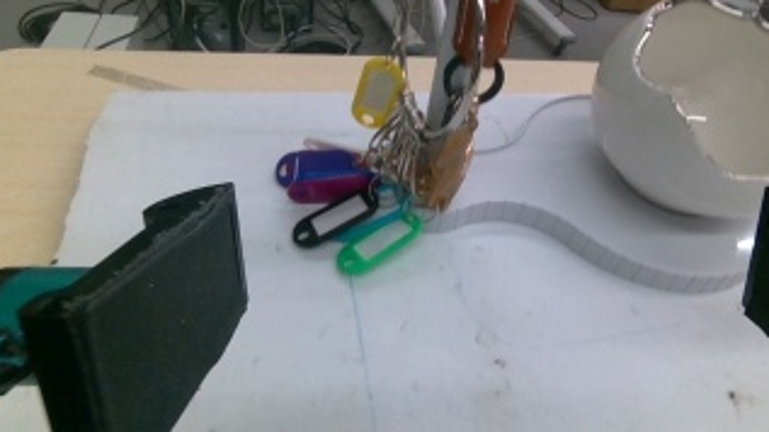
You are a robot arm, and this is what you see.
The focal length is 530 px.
Of the orange tag at pixel <500, 15> and the yellow tag at pixel <377, 91>, how many sit further right in the photo than the yellow tag at pixel <377, 91>: none or one?
One.
Seen from behind a backlit sign showing this photo, does the orange tag at pixel <500, 15> appear to the right or left of the yellow tag at pixel <377, 91>?
Left.
If a horizontal line swept up the image from its bottom edge, which would it touch first, the yellow tag at pixel <377, 91> or the orange tag at pixel <500, 15>?
The yellow tag.
